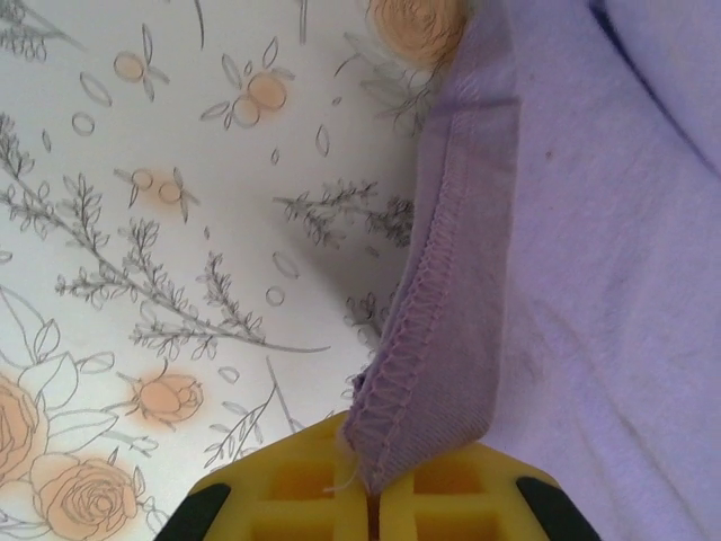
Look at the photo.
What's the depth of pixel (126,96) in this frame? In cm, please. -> 13.6 centimetres.
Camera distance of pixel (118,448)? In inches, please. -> 5.5 inches.
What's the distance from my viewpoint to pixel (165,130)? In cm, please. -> 14.0 centimetres.
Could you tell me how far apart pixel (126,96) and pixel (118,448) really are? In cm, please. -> 11.2 centimetres.
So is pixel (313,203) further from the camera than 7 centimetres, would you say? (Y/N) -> Y.
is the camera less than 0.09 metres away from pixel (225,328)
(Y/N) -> N.
